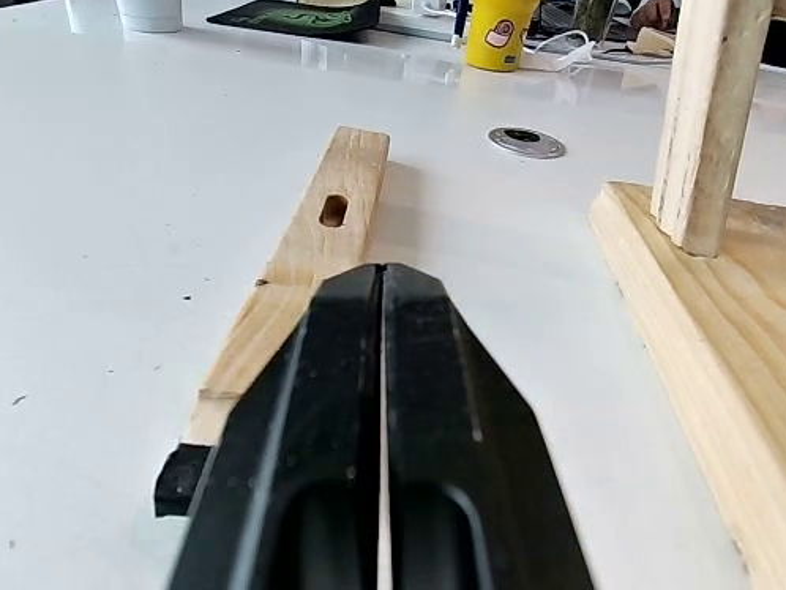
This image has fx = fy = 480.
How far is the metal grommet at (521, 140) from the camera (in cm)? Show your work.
Real size ~ 5.8 cm
Opposite edges: (490, 132), (564, 153)
Size in pixels = sqrt((564 - 490)**2 + (153 - 132)**2) = 77 px
Distance from the camera = focal length * real size / size in pixels = 480 * 5.8 / 77 = 36.2 cm
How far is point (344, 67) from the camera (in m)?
0.518
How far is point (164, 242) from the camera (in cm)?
21.5
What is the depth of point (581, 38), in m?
0.813
